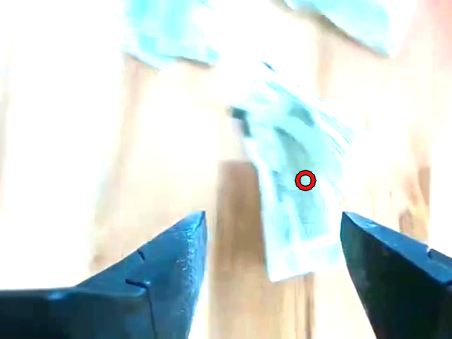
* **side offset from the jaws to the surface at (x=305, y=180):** Right by 11 millimetres.
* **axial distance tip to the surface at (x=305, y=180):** 12 millimetres.
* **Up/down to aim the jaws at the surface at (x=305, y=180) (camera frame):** Up.
